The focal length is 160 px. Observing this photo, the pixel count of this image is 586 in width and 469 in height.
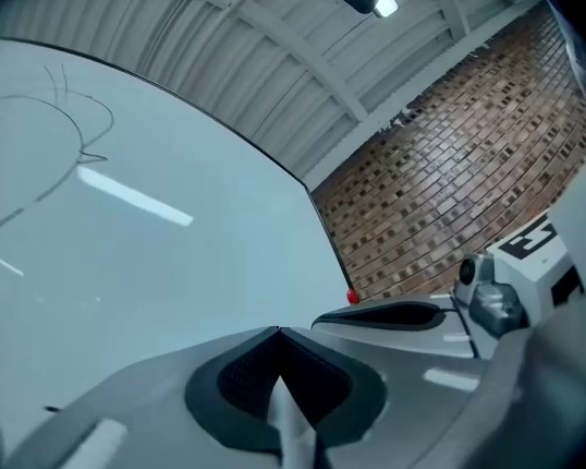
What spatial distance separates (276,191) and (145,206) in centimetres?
23.0

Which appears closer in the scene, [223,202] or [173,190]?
[173,190]

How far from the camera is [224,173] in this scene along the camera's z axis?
205mm

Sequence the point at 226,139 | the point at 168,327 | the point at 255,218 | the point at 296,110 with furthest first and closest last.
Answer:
the point at 296,110 → the point at 226,139 → the point at 255,218 → the point at 168,327

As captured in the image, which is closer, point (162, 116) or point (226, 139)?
point (162, 116)

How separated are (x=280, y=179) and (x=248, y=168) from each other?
106 mm

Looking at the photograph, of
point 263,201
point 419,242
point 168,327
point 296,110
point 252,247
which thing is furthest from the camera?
point 296,110

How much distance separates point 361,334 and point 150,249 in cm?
14.3

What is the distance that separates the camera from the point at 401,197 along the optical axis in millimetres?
900

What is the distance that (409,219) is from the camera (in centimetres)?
84.1

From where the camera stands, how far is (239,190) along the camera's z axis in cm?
20.8

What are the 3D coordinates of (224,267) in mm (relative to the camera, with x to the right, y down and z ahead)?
(-55, 27, 124)

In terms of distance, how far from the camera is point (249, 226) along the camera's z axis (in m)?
0.181

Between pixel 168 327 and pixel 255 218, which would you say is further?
pixel 255 218

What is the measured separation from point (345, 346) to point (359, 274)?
0.984 m

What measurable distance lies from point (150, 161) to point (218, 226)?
3.68 inches

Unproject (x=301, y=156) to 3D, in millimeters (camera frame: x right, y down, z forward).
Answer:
(93, -798, 1618)

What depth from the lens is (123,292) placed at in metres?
0.058

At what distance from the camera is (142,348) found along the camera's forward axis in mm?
51

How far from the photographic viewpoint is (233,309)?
0.354 ft

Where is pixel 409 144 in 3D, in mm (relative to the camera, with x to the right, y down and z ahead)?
(773, -599, 922)

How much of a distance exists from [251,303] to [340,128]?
71.01 inches

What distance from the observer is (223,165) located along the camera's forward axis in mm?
216
